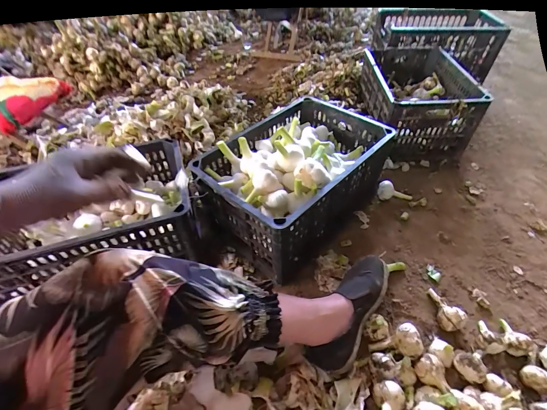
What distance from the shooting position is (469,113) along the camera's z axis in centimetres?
82.7

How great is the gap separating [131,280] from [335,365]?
1.344 feet

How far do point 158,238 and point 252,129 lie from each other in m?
0.353

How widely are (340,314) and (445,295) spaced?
11.75 inches

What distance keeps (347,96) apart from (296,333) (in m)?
0.905

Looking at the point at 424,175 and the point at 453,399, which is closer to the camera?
the point at 453,399

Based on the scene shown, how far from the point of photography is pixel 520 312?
61.8 cm

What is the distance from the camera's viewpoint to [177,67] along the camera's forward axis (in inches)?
52.10

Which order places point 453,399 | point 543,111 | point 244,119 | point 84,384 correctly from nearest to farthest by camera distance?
1. point 84,384
2. point 453,399
3. point 244,119
4. point 543,111

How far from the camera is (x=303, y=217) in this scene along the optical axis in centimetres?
54.9

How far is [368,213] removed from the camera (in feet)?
2.679

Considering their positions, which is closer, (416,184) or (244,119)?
(416,184)

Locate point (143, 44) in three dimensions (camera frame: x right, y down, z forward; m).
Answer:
(-0.665, -0.825, 1.449)

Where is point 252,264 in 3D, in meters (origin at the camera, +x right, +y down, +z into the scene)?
(-0.054, 0.149, 0.710)

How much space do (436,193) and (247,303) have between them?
2.330ft

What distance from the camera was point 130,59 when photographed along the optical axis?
1.171 m

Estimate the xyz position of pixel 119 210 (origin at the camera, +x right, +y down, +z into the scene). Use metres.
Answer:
(-0.369, 0.013, 0.673)

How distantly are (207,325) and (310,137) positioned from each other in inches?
19.08

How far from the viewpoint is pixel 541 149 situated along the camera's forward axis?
998 mm

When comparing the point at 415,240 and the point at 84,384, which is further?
the point at 415,240

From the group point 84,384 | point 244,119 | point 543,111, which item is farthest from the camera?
point 543,111

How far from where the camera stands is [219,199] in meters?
0.630

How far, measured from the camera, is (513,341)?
54.4cm
